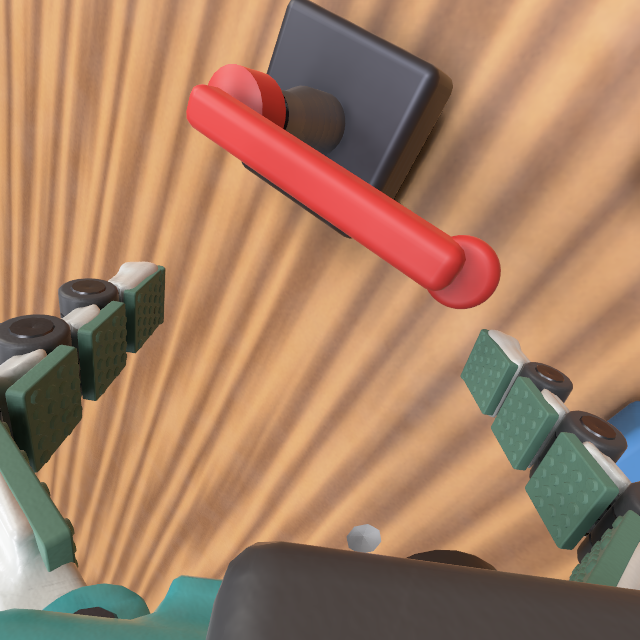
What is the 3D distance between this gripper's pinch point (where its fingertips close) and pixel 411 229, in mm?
46

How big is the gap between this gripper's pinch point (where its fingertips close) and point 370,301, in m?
0.204

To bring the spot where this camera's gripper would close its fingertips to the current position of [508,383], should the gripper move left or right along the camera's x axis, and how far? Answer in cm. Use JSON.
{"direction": "right", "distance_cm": 6.1}

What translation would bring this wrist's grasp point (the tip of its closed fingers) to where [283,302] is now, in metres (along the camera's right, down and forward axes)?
(-0.038, -0.019, 0.249)

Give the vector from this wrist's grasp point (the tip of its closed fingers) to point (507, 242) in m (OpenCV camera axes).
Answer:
(0.130, -0.056, 0.129)

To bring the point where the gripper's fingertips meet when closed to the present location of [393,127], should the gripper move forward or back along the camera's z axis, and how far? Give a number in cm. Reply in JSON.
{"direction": "forward", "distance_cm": 8.1}

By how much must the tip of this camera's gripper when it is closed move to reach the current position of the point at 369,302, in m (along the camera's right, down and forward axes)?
(0.042, -0.017, 0.199)

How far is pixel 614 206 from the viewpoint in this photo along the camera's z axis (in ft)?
0.797

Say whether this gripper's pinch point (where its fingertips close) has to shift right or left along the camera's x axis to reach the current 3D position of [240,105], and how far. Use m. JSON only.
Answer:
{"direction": "left", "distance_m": 0.032}

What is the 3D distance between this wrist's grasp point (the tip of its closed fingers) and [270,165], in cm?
6.3

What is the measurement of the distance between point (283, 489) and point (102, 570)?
72.0 centimetres

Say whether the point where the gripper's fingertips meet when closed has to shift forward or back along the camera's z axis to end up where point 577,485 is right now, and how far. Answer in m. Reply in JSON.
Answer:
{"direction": "back", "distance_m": 0.056}

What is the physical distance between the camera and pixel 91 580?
975mm

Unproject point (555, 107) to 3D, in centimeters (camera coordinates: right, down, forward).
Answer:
(14.3, -12.9, 24.3)

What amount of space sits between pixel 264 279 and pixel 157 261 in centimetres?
16.2

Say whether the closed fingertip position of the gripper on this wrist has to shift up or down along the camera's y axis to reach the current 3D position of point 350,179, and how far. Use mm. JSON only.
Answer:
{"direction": "up", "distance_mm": 51}

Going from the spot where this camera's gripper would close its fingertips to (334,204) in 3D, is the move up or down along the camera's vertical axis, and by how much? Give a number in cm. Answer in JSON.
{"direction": "up", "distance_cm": 4.3}

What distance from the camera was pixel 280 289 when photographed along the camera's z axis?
0.396 metres

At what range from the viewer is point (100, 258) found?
53.8 cm
